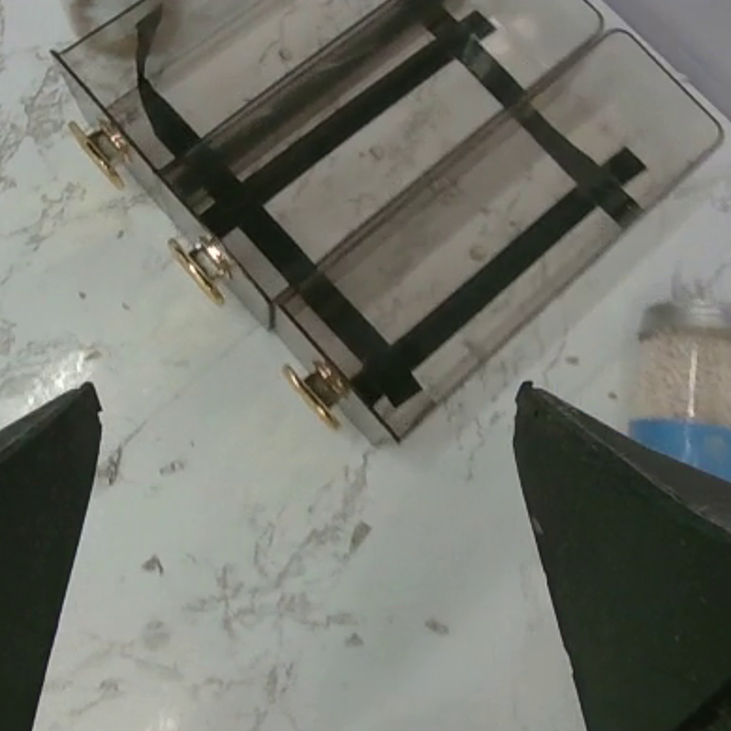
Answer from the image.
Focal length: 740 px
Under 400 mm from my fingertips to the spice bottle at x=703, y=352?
yep
